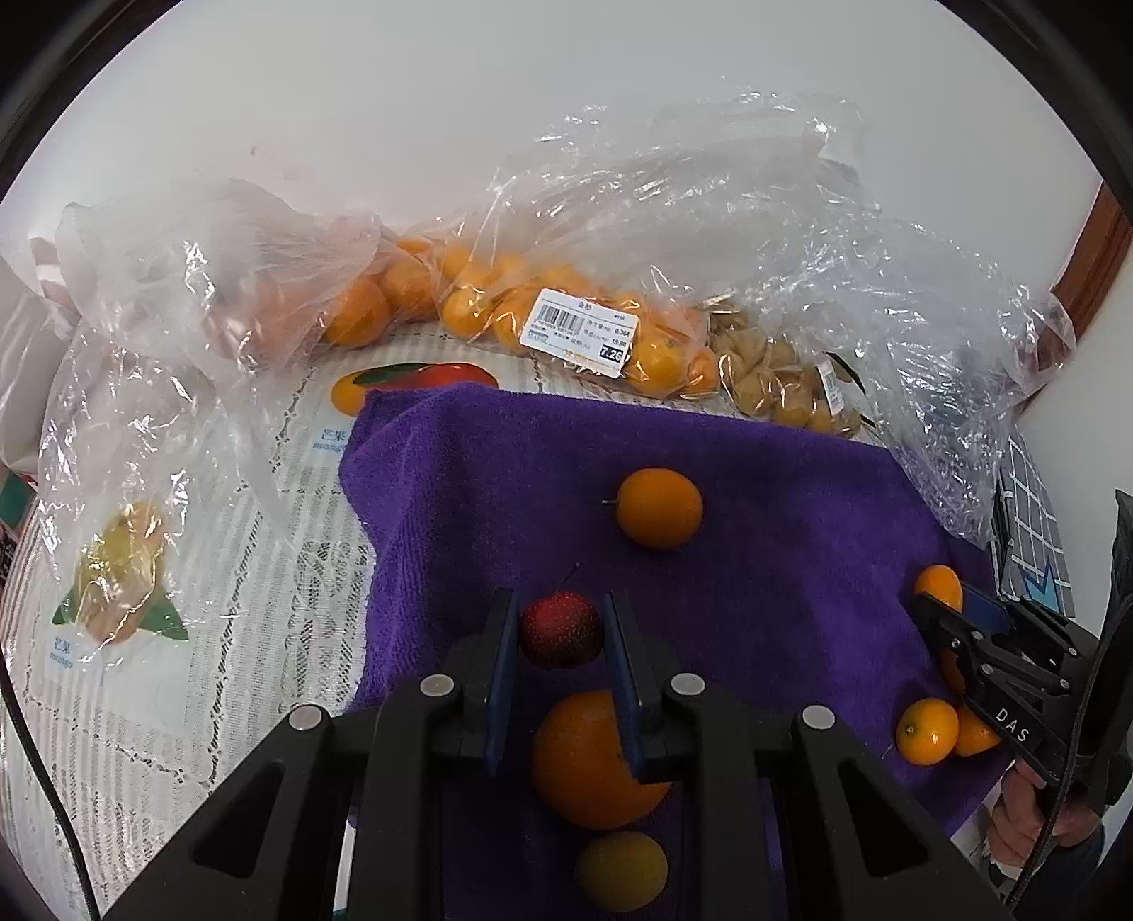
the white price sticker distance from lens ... 0.22 m
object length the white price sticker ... 0.06 m
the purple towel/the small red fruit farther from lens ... the purple towel
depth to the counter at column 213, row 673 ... 0.10 m
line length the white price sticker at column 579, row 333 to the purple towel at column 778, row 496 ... 0.14 m
